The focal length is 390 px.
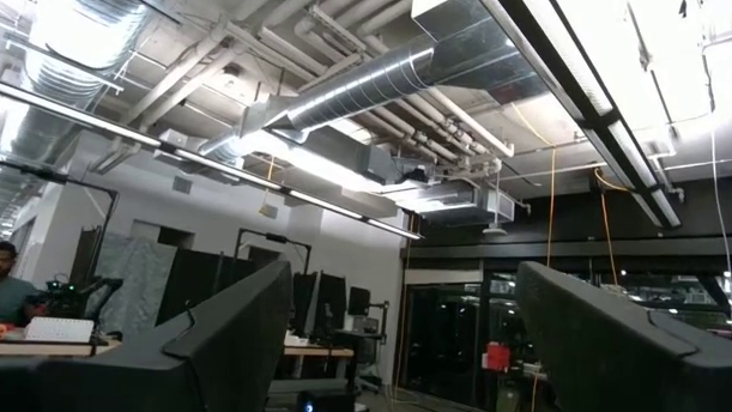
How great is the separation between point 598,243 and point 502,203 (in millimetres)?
1199

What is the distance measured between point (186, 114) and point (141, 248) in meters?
2.23

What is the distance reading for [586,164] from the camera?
4048mm

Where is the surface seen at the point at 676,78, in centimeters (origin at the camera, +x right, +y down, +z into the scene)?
(217.7, -89.5, 265.4)

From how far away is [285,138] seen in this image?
3602mm

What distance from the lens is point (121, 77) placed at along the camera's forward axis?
3.72 meters

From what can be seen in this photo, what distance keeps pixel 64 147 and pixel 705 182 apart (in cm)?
768.3

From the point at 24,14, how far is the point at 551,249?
551.8 centimetres

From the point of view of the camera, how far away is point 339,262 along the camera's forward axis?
223.95 inches

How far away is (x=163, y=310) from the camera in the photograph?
5.14m

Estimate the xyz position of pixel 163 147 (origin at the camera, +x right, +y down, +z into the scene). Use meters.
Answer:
(-1.976, -0.567, 3.814)

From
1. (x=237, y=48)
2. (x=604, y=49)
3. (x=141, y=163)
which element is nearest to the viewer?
(x=604, y=49)

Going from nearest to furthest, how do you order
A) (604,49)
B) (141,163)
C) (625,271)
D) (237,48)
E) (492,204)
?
1. (604,49)
2. (237,48)
3. (625,271)
4. (492,204)
5. (141,163)

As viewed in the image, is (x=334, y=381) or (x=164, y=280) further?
(x=164, y=280)

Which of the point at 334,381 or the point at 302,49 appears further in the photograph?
the point at 334,381

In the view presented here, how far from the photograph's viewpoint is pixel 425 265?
231.19 inches

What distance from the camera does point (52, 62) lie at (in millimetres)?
3113

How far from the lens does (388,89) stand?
2540 mm

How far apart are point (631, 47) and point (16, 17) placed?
4430 millimetres

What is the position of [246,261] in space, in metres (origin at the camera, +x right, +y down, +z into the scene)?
(-1.578, 0.736, 5.132)

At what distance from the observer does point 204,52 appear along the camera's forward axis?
10.092 feet

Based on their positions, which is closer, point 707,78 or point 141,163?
point 707,78

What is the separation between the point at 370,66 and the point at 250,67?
1366mm
